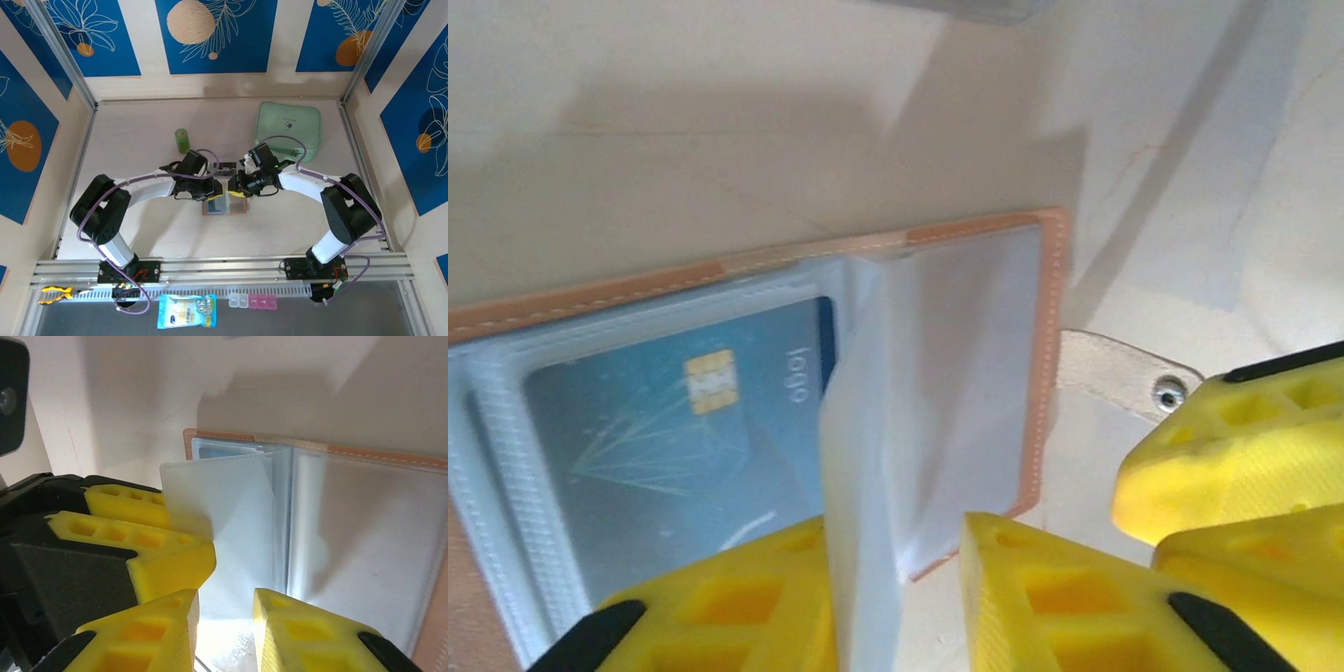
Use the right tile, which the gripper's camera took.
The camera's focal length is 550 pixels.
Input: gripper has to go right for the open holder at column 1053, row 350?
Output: Yes.
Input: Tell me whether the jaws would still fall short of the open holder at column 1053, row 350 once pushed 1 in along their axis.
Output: Yes.
